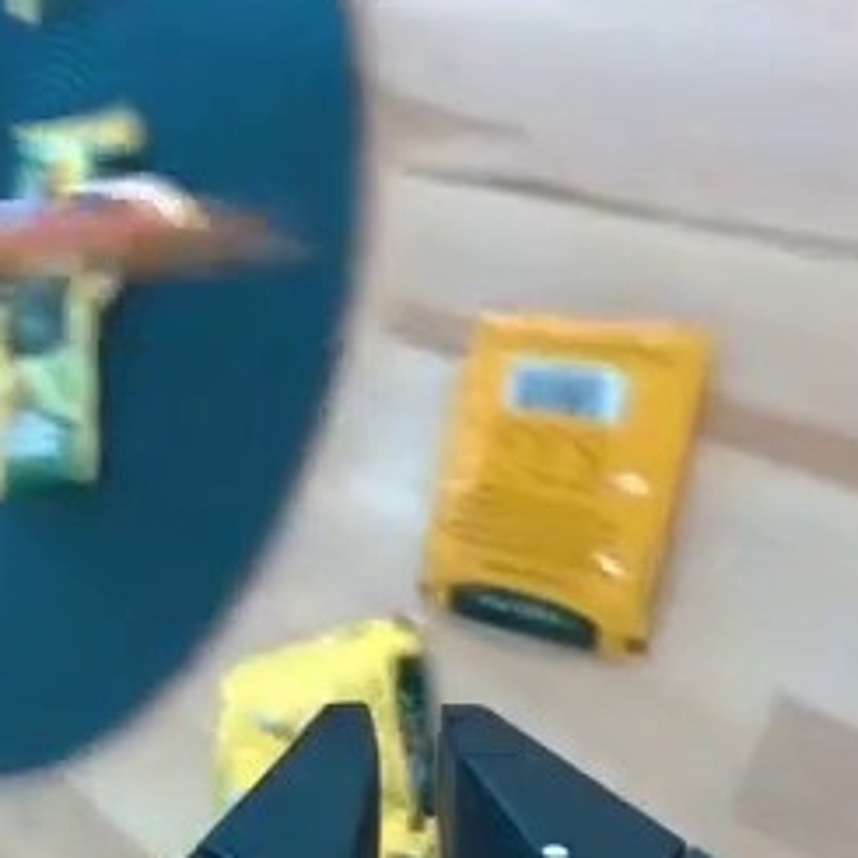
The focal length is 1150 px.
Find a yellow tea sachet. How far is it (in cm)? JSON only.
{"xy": [583, 386], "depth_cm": 26.9}
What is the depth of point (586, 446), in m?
0.267
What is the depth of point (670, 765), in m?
0.250
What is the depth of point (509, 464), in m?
0.281
